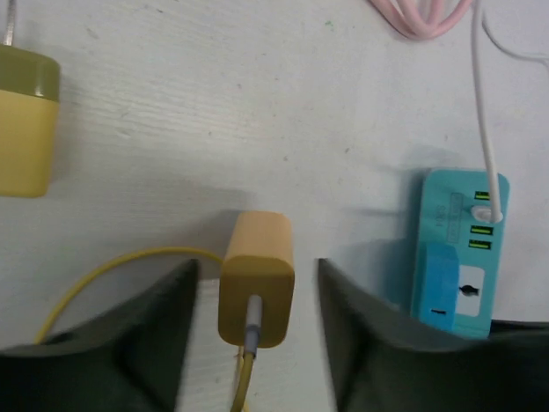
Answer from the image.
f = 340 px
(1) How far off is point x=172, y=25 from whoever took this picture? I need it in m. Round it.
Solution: Its depth is about 0.14 m.
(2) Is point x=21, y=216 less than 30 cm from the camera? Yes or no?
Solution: yes
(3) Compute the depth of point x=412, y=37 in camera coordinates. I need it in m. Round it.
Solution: It's roughly 0.21 m from the lens.
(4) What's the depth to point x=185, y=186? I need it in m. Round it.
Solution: It's 0.16 m away.
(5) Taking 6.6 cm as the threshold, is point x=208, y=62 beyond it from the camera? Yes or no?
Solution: yes
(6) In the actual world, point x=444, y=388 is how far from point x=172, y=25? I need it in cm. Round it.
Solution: Roughly 15 cm in a straight line.
